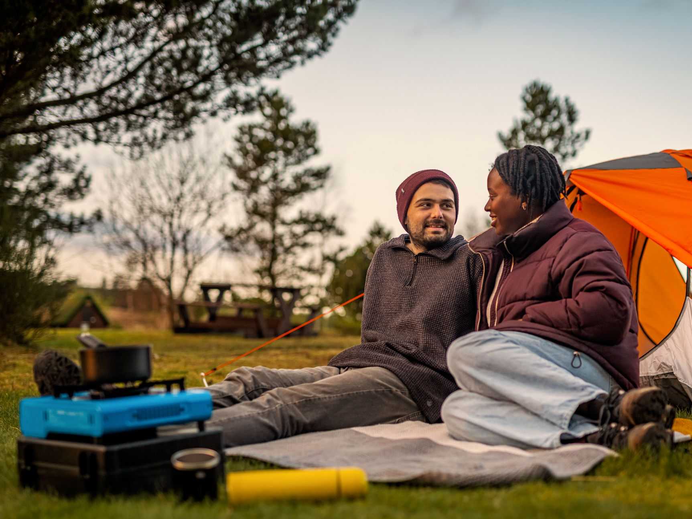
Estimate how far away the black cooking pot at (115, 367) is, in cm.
211.5
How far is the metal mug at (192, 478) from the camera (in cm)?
201.2
